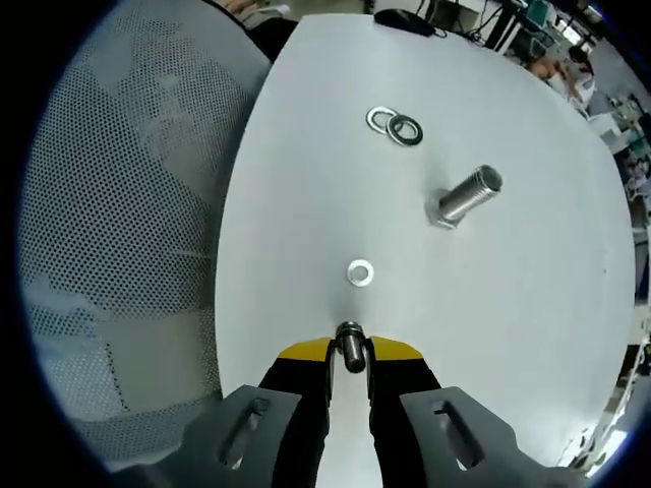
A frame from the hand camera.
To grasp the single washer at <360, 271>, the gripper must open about 2.0 cm.
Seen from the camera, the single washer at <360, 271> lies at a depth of 15.9 cm.
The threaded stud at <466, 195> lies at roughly 11.8 cm from the camera.
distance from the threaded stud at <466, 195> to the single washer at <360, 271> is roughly 9.3 cm
